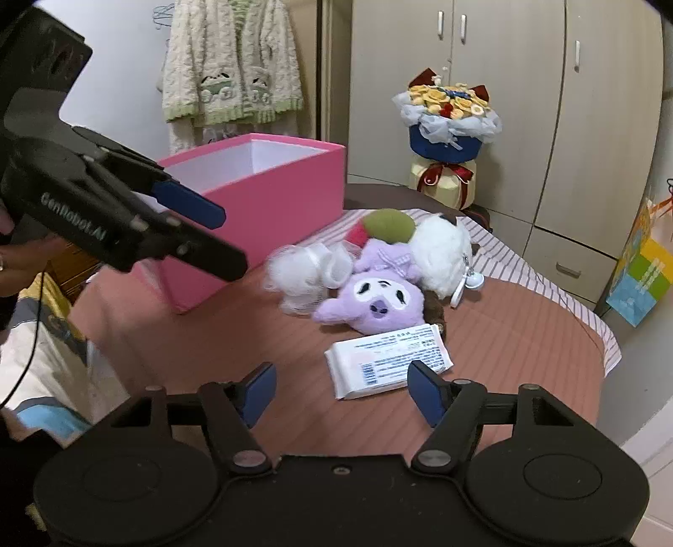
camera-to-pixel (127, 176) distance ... 6.1 inches
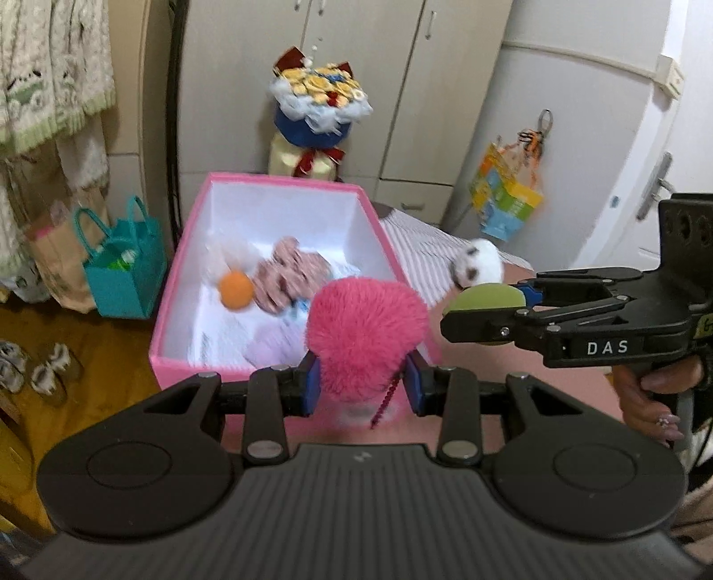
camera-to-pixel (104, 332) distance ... 37.8 inches
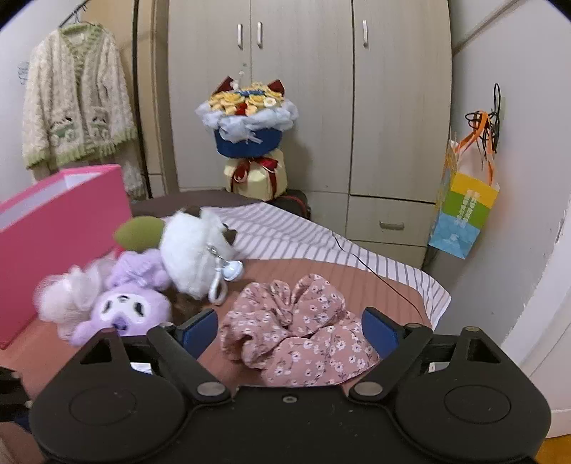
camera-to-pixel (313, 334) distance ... 6.8 inches
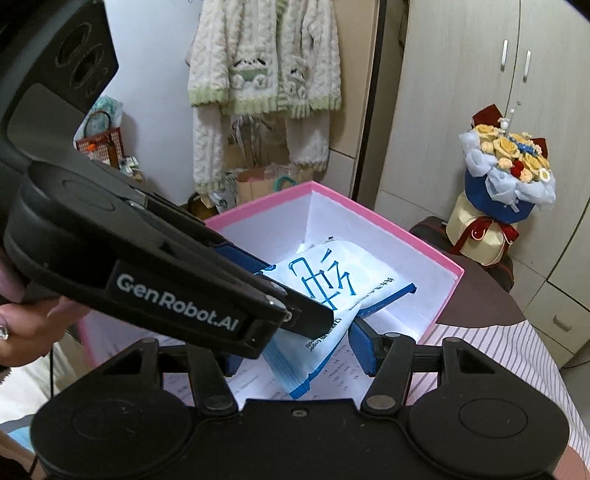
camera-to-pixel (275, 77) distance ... 29.6 inches
